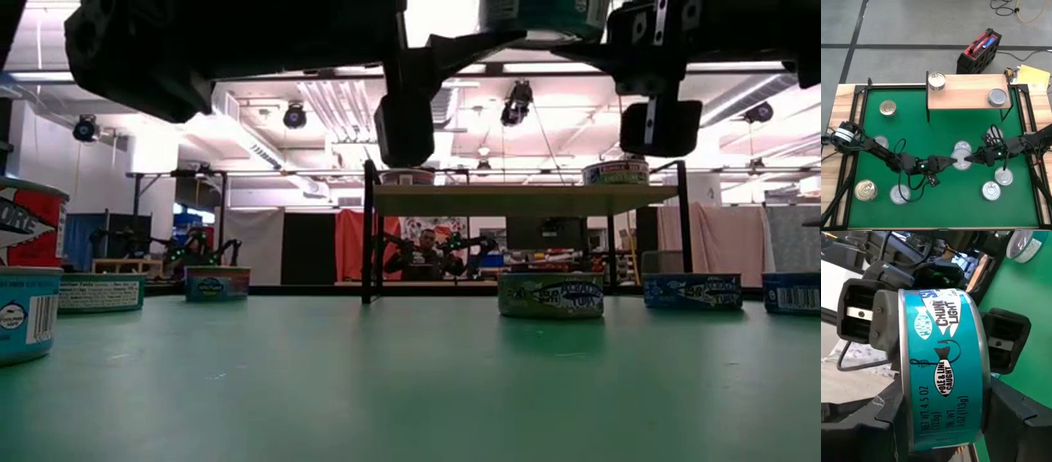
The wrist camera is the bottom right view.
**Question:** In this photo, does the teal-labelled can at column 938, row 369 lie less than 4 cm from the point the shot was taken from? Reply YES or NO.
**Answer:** NO

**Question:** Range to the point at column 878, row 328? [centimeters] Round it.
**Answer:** about 19 cm

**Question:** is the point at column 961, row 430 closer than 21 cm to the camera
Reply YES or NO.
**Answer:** YES

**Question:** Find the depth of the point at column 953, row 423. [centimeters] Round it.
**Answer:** about 8 cm

